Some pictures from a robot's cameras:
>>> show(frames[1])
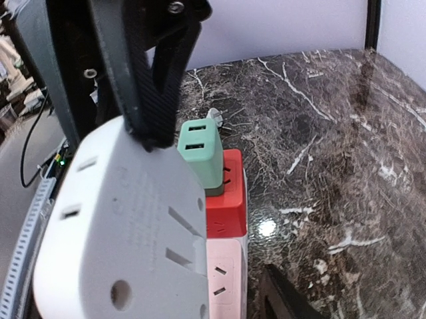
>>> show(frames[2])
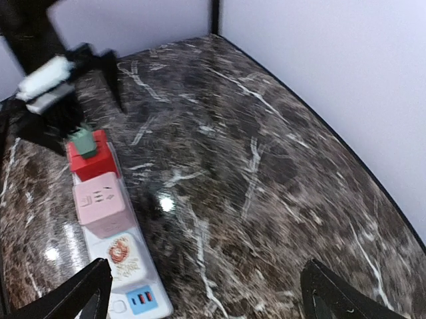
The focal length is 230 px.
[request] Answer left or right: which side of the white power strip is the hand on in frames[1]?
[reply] Right.
